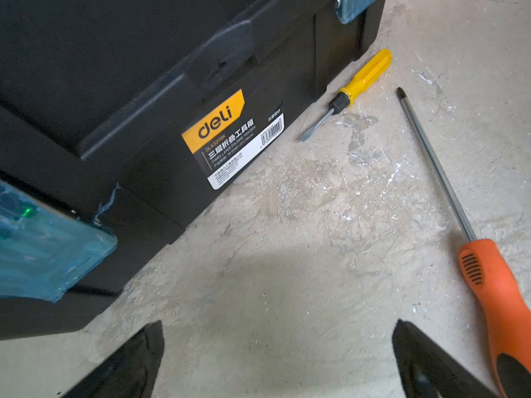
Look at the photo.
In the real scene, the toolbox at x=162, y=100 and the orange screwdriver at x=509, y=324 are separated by 0.214m, point to point.
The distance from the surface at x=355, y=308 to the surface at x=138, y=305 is 0.166m.
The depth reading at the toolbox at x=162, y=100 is 0.121m.
